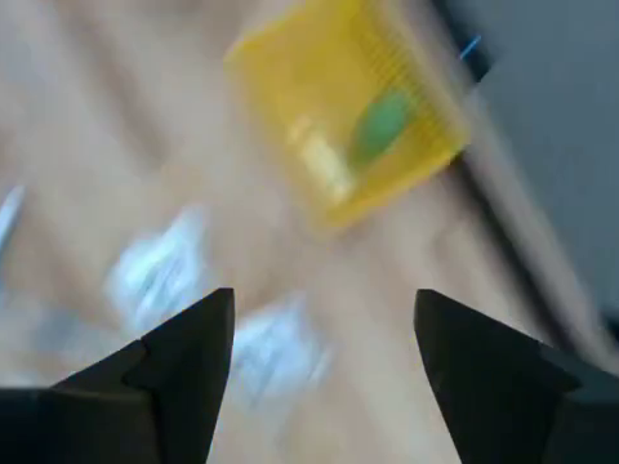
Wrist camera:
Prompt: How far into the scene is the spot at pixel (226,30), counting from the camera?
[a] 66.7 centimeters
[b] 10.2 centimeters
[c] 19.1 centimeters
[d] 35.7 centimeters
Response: [d] 35.7 centimeters

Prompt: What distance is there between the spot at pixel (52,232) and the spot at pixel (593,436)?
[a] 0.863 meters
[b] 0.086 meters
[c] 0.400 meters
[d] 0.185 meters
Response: [c] 0.400 meters

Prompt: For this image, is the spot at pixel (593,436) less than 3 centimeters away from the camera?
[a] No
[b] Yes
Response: [a] No

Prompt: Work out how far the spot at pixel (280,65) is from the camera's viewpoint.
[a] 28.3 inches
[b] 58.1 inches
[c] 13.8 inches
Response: [c] 13.8 inches

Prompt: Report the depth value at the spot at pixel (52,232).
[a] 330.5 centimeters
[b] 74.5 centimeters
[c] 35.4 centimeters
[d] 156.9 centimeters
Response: [c] 35.4 centimeters

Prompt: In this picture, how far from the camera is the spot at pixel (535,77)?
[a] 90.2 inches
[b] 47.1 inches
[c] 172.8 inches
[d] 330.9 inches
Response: [b] 47.1 inches

